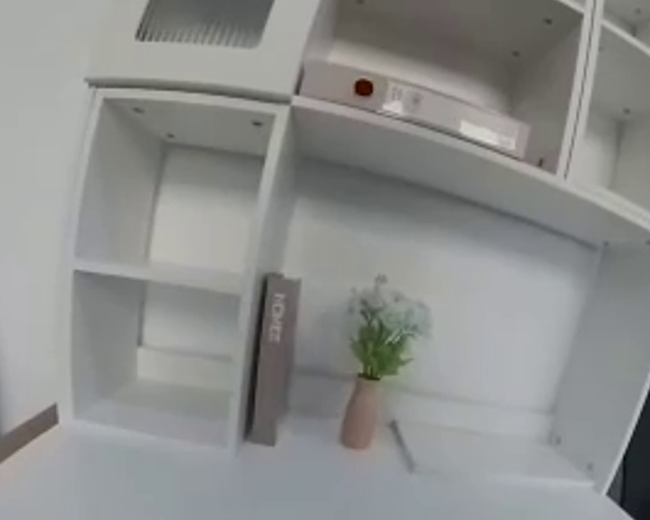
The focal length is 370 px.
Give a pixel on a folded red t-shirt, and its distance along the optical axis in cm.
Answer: not visible
